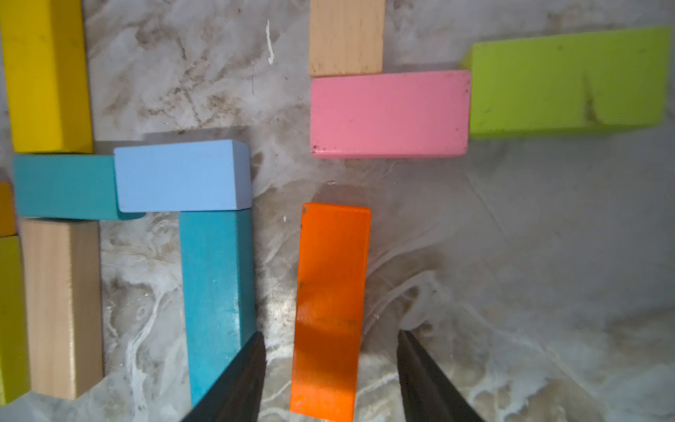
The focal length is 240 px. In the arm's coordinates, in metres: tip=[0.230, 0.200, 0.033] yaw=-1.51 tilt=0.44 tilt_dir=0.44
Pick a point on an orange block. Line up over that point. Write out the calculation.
Orange block: pixel (330, 292)
Where the gripper would land: (336, 335)
Error right in the image ≈ -0.003 m
Error up in the image ≈ 0.018 m
Image right, in the arm's axes = (cos(yaw), sin(yaw)) = (cos(-1.51), sin(-1.51)) = (0.061, -0.998)
Image up, in the arm's axes = (-sin(yaw), cos(yaw)) = (0.998, 0.061)
Move = error right × image right + error up × image up = -0.003 × (0.061, -0.998) + 0.018 × (0.998, 0.061) = (0.018, 0.004) m
Goal = tip + move = (0.230, 0.200) + (0.018, 0.004) = (0.248, 0.204) m
Distance to move = √(0.018² + 0.004²) = 0.018 m
Already lined up (within 0.02 m)? 0.018 < 0.02, so yes
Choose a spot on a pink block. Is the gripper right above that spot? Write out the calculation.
Pink block: pixel (389, 115)
Where the gripper would land: (336, 335)
Error right in the image ≈ 0.020 m
Error up in the image ≈ 0.085 m
Image right, in the arm's axes = (cos(yaw), sin(yaw)) = (cos(-1.51), sin(-1.51)) = (0.061, -0.998)
Image up, in the arm's axes = (-sin(yaw), cos(yaw)) = (0.998, 0.061)
Move = error right × image right + error up × image up = 0.020 × (0.061, -0.998) + 0.085 × (0.998, 0.061) = (0.086, -0.015) m
Goal = tip + move = (0.230, 0.200) + (0.086, -0.015) = (0.316, 0.185) m
Distance to move = √(0.086² + (-0.015)²) = 0.087 m
Lined up (within 0.02 m)? 0.087 ≥ 0.02, so no
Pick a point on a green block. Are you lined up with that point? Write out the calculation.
Green block: pixel (566, 82)
Where the gripper would land: (336, 335)
Error right in the image ≈ 0.082 m
Error up in the image ≈ 0.093 m
Image right, in the arm's axes = (cos(yaw), sin(yaw)) = (cos(-1.51), sin(-1.51)) = (0.061, -0.998)
Image up, in the arm's axes = (-sin(yaw), cos(yaw)) = (0.998, 0.061)
Move = error right × image right + error up × image up = 0.082 × (0.061, -0.998) + 0.093 × (0.998, 0.061) = (0.098, -0.076) m
Goal = tip + move = (0.230, 0.200) + (0.098, -0.076) = (0.328, 0.124) m
Distance to move = √(0.098² + (-0.076)²) = 0.124 m
Lined up (within 0.02 m)? 0.124 ≥ 0.02, so no
